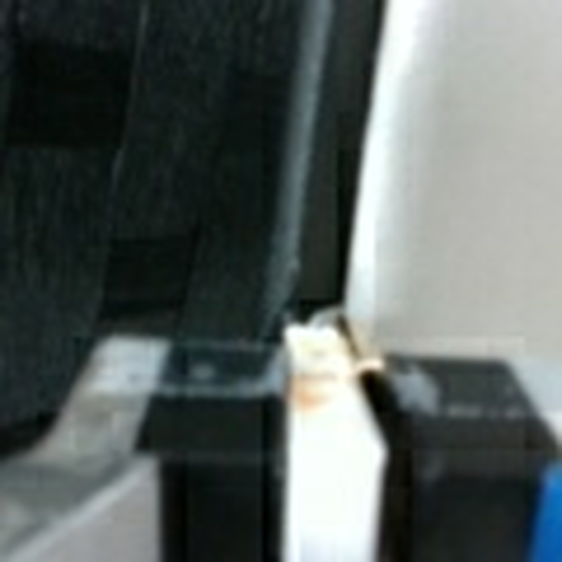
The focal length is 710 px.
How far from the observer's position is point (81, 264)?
22.3cm

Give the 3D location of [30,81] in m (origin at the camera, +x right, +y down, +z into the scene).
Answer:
(-0.072, -0.058, 0.189)

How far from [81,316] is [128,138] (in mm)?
59

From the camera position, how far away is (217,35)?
0.22 m

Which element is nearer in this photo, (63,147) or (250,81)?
(63,147)

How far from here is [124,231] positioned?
0.751 ft

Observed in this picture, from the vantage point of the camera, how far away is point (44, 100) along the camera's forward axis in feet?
0.63

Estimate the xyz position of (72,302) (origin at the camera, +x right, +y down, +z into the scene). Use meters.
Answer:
(-0.073, 0.000, 0.226)

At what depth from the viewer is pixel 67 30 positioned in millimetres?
191

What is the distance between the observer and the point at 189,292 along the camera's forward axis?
26.1 cm

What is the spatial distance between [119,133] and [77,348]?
0.237 feet

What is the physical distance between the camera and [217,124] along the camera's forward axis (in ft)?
0.78

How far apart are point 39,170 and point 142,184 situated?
35mm

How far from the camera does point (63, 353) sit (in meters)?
0.23

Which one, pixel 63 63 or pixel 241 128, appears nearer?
pixel 63 63

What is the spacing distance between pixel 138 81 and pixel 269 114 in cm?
5.5

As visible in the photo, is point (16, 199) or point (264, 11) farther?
point (264, 11)

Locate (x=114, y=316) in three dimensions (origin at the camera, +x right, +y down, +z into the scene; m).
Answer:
(-0.064, 0.004, 0.241)

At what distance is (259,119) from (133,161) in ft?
0.17

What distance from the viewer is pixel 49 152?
0.20m
